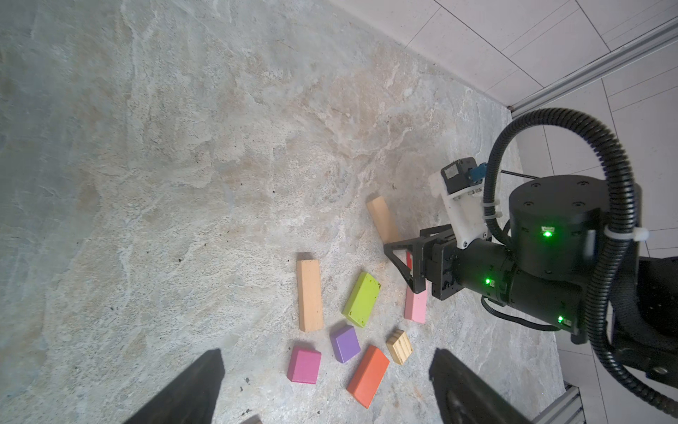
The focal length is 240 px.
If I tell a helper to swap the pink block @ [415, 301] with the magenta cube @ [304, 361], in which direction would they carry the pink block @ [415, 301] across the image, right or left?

left

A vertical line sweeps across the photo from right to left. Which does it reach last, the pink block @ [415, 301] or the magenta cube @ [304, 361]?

the magenta cube

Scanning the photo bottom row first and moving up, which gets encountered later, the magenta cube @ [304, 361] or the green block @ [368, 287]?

the green block

